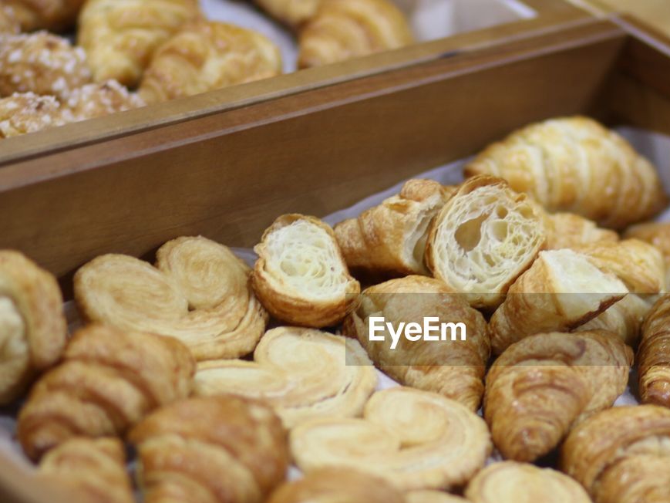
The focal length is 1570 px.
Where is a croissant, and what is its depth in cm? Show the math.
Position in the image: (575, 170)
Edges: (489, 146), (666, 197)
Apparent size = sqrt((666 - 489)^2 + (197 - 146)^2) = 184 px
Physical size: about 9.8 cm
Depth = focal length * physical size / apparent size = 1570 * 9.8 / 184 = 83.6 cm
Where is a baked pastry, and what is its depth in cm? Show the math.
Position in the image: (398, 440)
Edges: (290, 440), (489, 440)
Apparent size = 489 - 290 = 199 px
Physical size: about 8.0 cm
Depth = focal length * physical size / apparent size = 1570 * 8.0 / 199 = 63.1 cm
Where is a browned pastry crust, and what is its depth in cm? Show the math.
Position in the image: (104, 387)
Edges: (17, 429), (186, 348)
Apparent size = sqrt((186 - 17)^2 + (429 - 348)^2) = 187 px
Physical size: about 7.2 cm
Depth = focal length * physical size / apparent size = 1570 * 7.2 / 187 = 60.4 cm
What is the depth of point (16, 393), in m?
0.615
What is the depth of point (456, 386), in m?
0.675
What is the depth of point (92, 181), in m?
0.666
